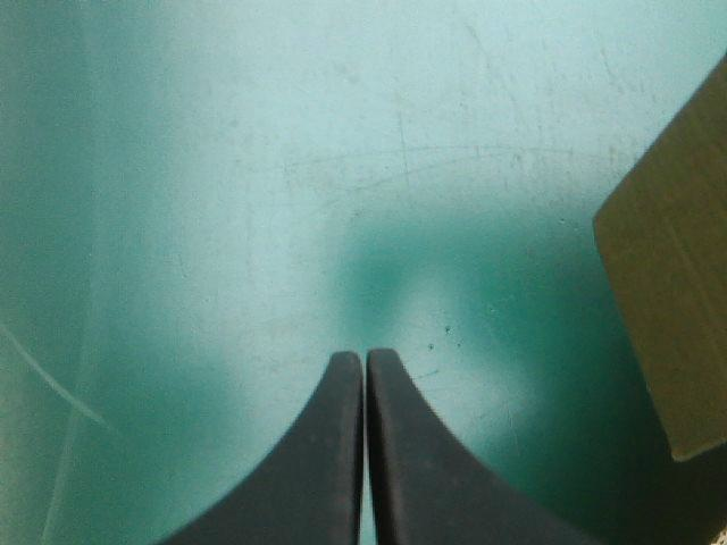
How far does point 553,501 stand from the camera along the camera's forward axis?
30.3 cm

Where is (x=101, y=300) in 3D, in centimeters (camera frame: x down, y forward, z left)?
(2.5, 25.3, 11.5)

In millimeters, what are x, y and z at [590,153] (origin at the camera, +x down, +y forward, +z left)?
(-58, 361, -148)

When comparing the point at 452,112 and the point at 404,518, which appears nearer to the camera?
the point at 404,518

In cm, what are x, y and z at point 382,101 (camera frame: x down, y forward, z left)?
(-8.2, 32.1, -1.3)

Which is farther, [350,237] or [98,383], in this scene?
[350,237]

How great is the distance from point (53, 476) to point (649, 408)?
313 mm

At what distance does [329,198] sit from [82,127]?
0.122 metres

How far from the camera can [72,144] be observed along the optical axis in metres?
0.263

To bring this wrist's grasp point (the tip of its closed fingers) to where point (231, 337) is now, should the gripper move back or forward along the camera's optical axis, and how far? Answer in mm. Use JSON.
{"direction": "forward", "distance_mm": 147}

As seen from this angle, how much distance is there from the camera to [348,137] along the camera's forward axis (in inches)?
12.16

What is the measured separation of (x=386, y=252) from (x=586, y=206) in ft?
0.456

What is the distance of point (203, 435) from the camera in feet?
0.838

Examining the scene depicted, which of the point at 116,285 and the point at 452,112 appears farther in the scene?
the point at 452,112

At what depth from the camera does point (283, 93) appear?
0.992 feet

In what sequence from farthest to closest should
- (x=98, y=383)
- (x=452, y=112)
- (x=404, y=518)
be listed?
(x=452, y=112)
(x=98, y=383)
(x=404, y=518)

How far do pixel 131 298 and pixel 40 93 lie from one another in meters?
0.104

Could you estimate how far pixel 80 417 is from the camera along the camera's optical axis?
24.1 cm

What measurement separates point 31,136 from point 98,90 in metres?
0.037

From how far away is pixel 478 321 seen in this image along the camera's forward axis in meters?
0.311

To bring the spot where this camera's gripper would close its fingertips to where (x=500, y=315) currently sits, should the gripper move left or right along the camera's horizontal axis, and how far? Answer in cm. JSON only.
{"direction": "right", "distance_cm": 7.8}

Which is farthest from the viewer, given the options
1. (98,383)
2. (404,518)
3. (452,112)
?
(452,112)

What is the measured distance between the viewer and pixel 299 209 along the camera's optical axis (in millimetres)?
292

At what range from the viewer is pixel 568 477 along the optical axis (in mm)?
309

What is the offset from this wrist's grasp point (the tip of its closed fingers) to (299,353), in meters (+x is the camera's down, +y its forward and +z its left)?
(0.022, 0.156, 0.031)

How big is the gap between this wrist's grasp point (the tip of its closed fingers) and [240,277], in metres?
0.166
